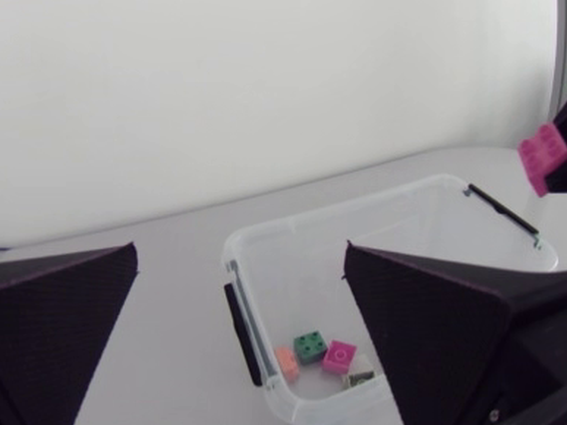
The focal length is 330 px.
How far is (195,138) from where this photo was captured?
1.930ft

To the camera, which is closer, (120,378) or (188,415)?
(188,415)

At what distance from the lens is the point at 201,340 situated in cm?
40.3

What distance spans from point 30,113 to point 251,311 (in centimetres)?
51.8

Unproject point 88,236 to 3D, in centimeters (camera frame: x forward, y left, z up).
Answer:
(58.8, 38.9, -6.0)

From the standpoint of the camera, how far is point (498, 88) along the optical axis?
0.865 meters

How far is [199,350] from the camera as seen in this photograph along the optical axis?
0.390m

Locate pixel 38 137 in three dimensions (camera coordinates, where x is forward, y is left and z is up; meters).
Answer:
(0.465, 0.435, 0.123)

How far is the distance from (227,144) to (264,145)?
0.249 feet

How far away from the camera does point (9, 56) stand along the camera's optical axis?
1.212 ft

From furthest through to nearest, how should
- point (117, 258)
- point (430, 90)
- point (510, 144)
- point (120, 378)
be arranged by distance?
point (510, 144)
point (430, 90)
point (120, 378)
point (117, 258)

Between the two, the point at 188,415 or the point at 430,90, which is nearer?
the point at 188,415

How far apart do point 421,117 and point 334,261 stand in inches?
23.33

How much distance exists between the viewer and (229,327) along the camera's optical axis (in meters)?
0.422

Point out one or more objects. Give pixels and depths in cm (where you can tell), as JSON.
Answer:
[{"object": "pink brick", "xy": [544, 160]}, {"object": "bricks", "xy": [315, 355], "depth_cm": 36.0}, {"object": "container", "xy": [400, 200], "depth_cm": 35.5}]

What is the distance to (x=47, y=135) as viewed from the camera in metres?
0.471

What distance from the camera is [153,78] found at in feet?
1.643

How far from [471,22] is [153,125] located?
0.853 metres
